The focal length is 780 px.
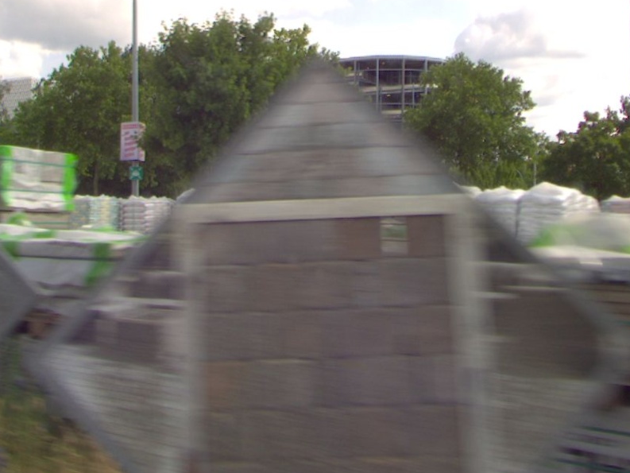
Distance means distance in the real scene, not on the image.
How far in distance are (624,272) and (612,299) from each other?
0.39 feet

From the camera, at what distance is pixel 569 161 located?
4702 cm

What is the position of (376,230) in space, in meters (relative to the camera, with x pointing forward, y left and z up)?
(2.41, -0.19, 0.02)

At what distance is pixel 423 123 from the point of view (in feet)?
197

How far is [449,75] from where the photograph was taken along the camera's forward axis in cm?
6159

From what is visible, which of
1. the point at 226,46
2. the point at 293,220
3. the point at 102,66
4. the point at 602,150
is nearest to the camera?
the point at 293,220

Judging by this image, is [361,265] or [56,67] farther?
[56,67]

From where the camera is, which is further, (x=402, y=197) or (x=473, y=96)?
(x=473, y=96)

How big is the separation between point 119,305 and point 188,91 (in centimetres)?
1806

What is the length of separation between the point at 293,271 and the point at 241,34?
22.3 m

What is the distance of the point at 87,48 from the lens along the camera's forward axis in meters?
50.8

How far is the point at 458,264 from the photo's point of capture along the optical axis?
2.39 meters

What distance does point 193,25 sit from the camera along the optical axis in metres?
24.4

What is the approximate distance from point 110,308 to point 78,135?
171ft

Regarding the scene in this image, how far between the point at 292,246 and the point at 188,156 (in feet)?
69.7

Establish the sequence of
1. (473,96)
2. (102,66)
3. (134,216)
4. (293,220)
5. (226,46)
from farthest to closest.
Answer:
(473,96) → (102,66) → (226,46) → (134,216) → (293,220)

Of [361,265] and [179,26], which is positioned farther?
[179,26]

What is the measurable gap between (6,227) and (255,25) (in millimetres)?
18540

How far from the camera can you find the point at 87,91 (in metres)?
47.5

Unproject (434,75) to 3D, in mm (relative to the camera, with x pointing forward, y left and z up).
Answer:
(61966, -9388, 12335)

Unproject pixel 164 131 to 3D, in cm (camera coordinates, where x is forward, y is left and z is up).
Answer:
(2287, 450, 302)

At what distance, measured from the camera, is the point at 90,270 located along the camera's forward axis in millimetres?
4533

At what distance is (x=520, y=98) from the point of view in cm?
6246
